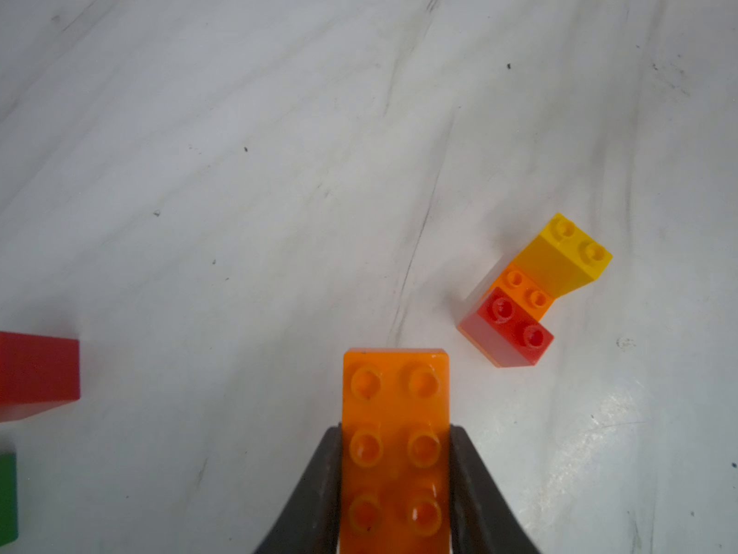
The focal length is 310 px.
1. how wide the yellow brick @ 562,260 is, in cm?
3.1 centimetres
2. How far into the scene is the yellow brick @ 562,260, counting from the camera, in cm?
14.5 centimetres
